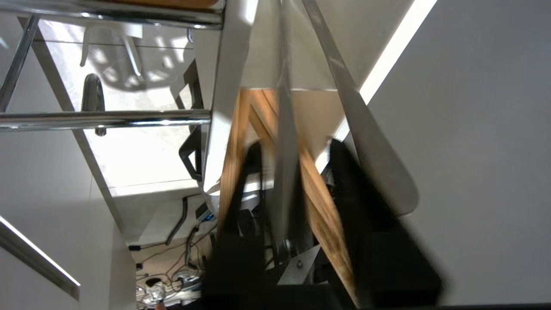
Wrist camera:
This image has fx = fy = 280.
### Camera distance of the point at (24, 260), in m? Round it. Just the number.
0.43

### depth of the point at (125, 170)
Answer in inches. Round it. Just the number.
39

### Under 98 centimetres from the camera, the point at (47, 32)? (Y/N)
Y.

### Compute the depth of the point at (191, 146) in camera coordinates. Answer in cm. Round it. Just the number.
69

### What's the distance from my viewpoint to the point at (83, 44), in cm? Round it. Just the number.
64

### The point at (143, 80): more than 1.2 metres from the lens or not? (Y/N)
N.

